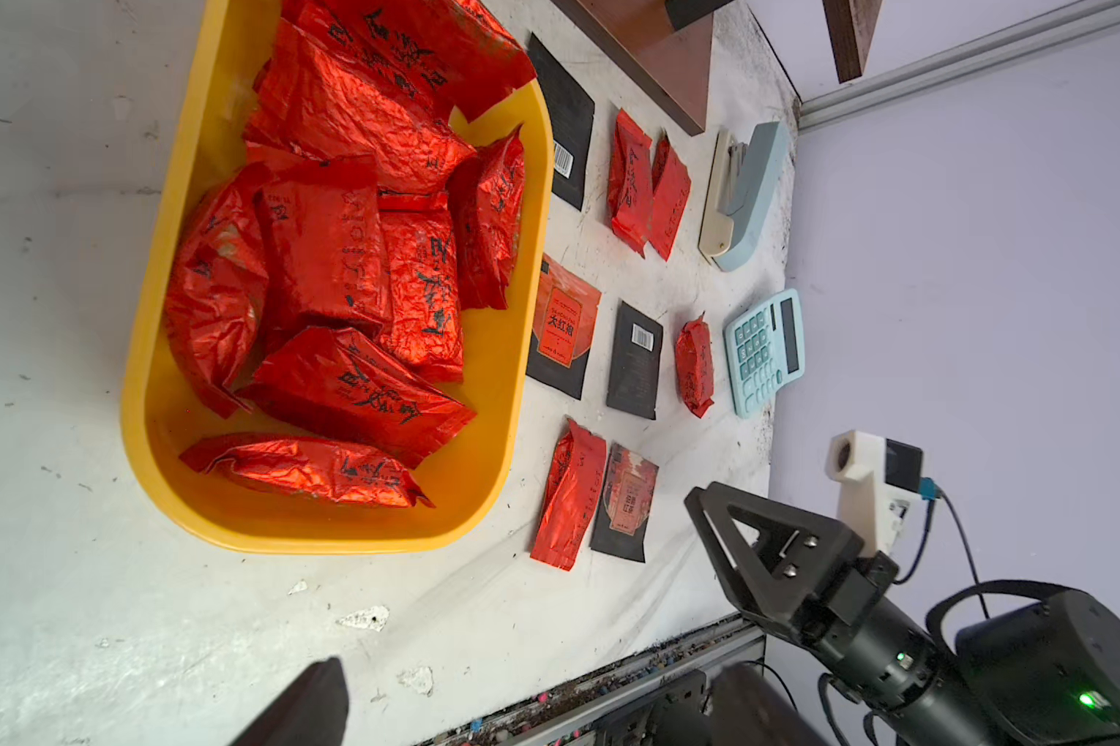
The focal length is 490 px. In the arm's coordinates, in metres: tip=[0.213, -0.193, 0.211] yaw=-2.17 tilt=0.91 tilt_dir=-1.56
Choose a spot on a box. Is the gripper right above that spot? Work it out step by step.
Box: pixel (340, 538)
Spot straight below the gripper: (284, 559)
Offset right in the image ≈ 0.022 m
Offset up in the image ≈ 0.003 m
Image right, in the arm's axes = (cos(yaw), sin(yaw)) = (cos(-2.17), sin(-2.17)) = (-0.564, -0.826)
Image up, in the arm's axes = (-sin(yaw), cos(yaw)) = (0.826, -0.564)
Move = offset right × image right + offset up × image up = 0.022 × (-0.564, -0.826) + 0.003 × (0.826, -0.564) = (-0.010, -0.020) m
New position = tip + move = (0.213, -0.193) + (-0.010, -0.020) = (0.203, -0.213) m
Distance to move = √((-0.010)² + (-0.020)²) = 0.022 m
Lined up (within 0.02 m)? 0.022 ≥ 0.02, so no
